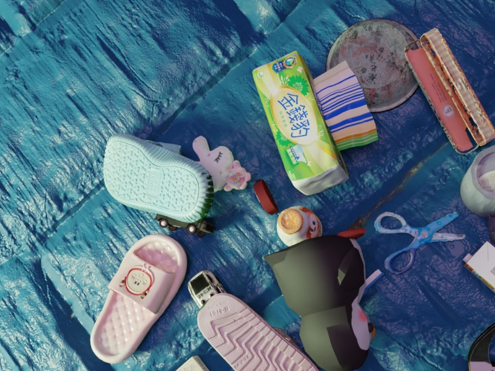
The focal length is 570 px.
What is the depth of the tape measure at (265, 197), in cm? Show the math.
Edges: (257, 180), (273, 214)
True span across the line of sight ~ 5.8 cm
Apparent span = sqrt((273 - 257)**2 + (214 - 180)**2) = 38 px
Depth = focal length * true span / apparent span = 570 * 5.8 / 38 = 87.0 cm
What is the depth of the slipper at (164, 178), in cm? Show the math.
Edges: (103, 163), (213, 193)
True span across the line of sight ~ 18.0 cm
Apparent span = sqrt((213 - 103)**2 + (193 - 163)**2) = 114 px
Depth = focal length * true span / apparent span = 570 * 18.0 / 114 = 90.0 cm
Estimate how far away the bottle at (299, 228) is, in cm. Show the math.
Edges: (276, 232), (318, 218)
True span across the line of sight ~ 6.5 cm
Apparent span = sqrt((318 - 276)**2 + (232 - 218)**2) = 44 px
Depth = focal length * true span / apparent span = 570 * 6.5 / 44 = 84.2 cm
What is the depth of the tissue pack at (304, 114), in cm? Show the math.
Edges: (274, 59), (324, 190)
True span across the line of sight ~ 20.9 cm
Apparent span = sqrt((324 - 274)**2 + (190 - 59)**2) = 140 px
Depth = focal length * true span / apparent span = 570 * 20.9 / 140 = 85.1 cm
